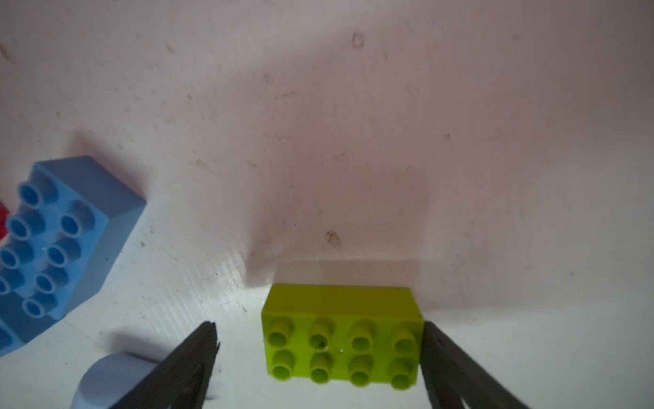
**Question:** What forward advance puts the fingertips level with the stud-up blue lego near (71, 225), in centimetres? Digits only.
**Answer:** 1.6

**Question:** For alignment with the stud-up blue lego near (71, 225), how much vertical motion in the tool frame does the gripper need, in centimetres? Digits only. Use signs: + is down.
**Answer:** -4.0

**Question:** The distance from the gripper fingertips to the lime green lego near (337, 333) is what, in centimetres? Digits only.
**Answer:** 1.2

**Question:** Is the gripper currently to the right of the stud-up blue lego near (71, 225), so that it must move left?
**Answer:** yes

